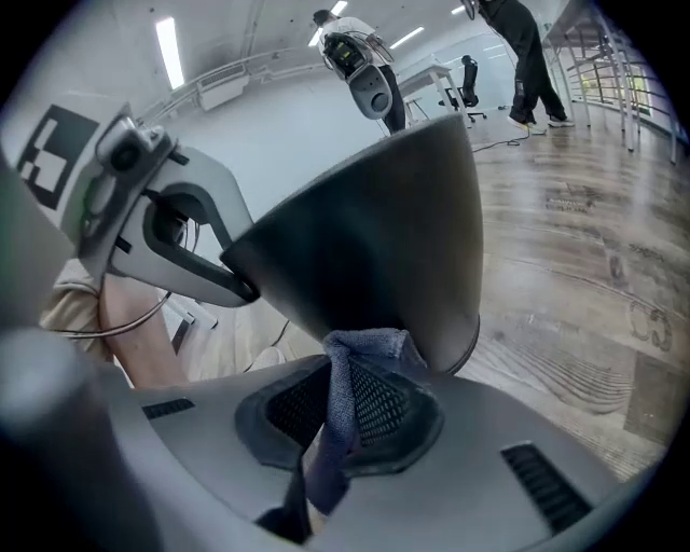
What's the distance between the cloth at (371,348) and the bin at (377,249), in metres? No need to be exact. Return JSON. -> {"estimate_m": 0.07}
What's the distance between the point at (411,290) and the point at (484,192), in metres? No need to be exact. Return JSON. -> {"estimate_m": 0.56}
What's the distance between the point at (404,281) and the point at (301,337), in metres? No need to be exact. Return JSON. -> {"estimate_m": 0.35}
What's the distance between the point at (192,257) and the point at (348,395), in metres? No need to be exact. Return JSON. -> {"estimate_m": 0.13}
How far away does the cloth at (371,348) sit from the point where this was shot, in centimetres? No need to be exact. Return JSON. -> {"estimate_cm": 10}
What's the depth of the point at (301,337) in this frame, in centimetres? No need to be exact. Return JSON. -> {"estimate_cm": 37}
